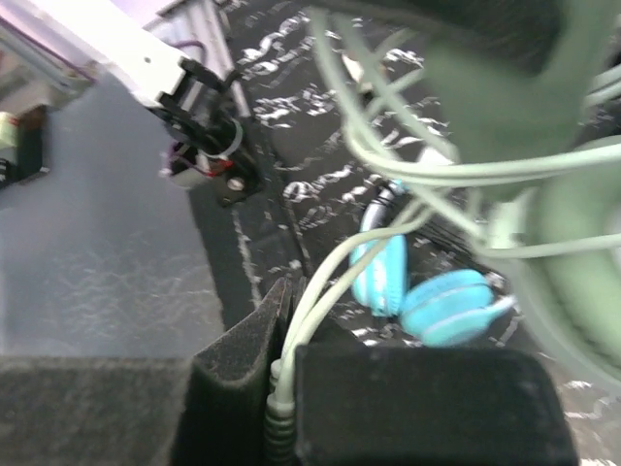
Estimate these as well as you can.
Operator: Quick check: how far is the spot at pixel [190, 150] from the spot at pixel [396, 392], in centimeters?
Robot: Looks like 62 cm.
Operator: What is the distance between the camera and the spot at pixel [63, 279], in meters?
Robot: The camera is 0.64 m from the spot at pixel [63, 279].
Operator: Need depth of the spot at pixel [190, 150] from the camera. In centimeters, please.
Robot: It's 61 cm away.
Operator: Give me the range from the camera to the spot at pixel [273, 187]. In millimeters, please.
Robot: 563 mm or so.
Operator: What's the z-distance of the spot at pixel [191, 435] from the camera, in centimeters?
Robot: Estimated at 4 cm.
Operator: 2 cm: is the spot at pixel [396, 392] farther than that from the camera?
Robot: yes
